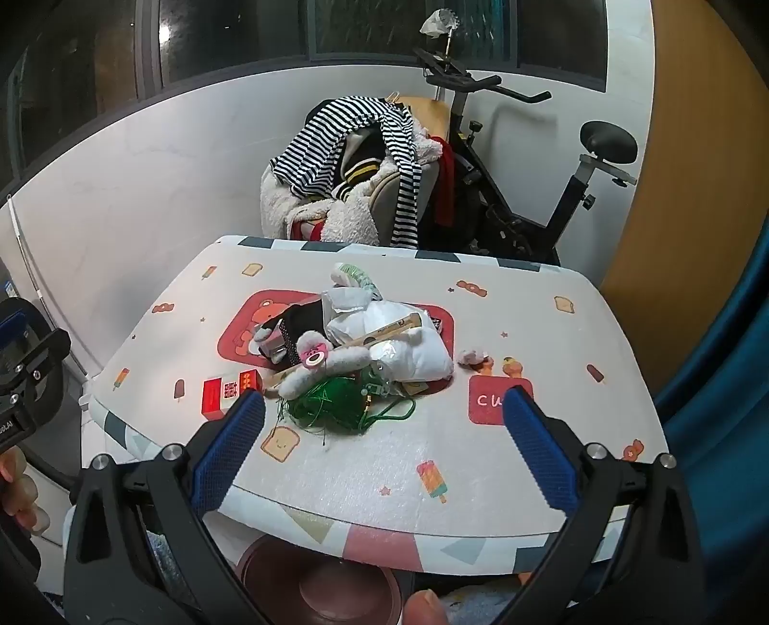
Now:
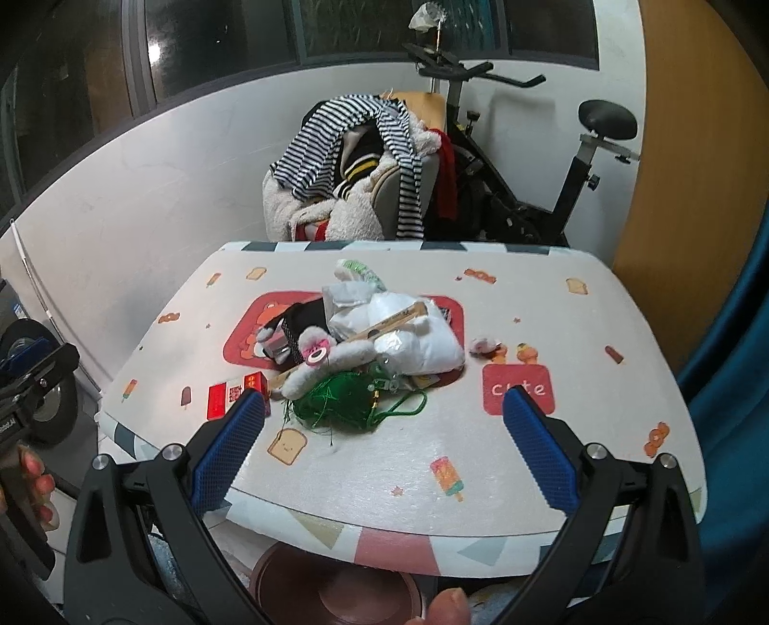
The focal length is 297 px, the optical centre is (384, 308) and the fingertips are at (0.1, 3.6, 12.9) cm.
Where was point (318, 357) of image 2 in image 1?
[316, 361]
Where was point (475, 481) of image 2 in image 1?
[458, 484]
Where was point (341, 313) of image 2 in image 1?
[338, 318]
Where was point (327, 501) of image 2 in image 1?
[319, 498]
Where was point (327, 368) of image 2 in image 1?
[324, 372]
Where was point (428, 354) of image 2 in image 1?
[420, 363]
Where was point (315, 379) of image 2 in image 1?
[312, 381]
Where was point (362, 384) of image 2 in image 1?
[356, 389]
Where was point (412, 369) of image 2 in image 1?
[404, 377]
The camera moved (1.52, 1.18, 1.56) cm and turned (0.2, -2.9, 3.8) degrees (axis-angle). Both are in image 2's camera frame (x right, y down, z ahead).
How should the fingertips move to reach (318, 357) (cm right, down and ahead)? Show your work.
In image 1: (316, 361)
Lens distortion: small
Corrected for the turn = (316, 361) rotated by (-0.2, 2.9, -3.8) degrees = (335, 365)
Disparity in x = 335 - 318 = 17 px
Pixels from centre = 335 - 384 = -49 px
Depth = (focal length × move right - pixels from centre × move ahead) / disparity = (297 × 1.52 - (-49) × 1.56) / 17 = (451.44 - (-76.44)) / 17 = 527.88 / 17 = 31.1 cm
Right of the camera ≈ -7.1 cm
Down from the camera ≈ 5.3 cm
From the fingertips = (right, down, depth) - fingertips = (-7.1, 5.3, 31.1) - (0.1, 3.6, 12.9) = (-7.2, 1.7, 18.2) cm
Between the fingers? no
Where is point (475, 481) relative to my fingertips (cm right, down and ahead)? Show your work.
In image 1: (458, 484)
Lens distortion: large, but it has little effect on this depth
Corrected for the turn = (458, 484) rotated by (-0.2, 2.9, -3.8) degrees = (486, 482)
Disparity in x = 486 - 475 = 11 px
Pixels from centre = 486 - 384 = 102 px
Depth = (focal length × move right - pixels from centre × move ahead) / disparity = (297 × 1.52 - 102 × 1.56) / 11 = (451.44 - 159.12) / 11 = 292.32 / 11 = 26.6 cm
Right of the camera ≈ 9.5 cm
Down from the camera ≈ 18.4 cm
From the fingertips = (right, down, depth) - fingertips = (9.5, 18.4, 26.6) - (0.1, 3.6, 12.9) = (9.4, 14.8, 13.7) cm
Between the fingers? no
